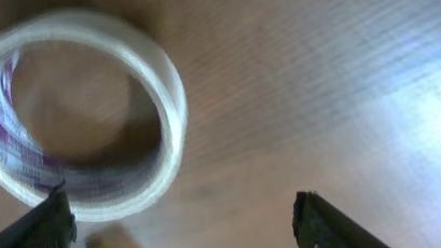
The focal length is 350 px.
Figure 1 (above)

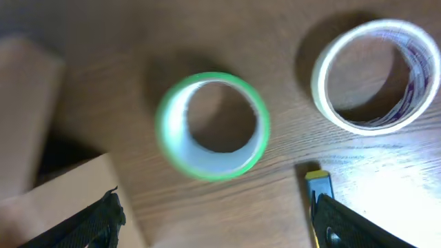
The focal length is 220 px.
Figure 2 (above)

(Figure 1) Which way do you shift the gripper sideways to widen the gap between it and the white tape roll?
Right
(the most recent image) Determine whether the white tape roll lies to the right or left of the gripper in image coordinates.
Right
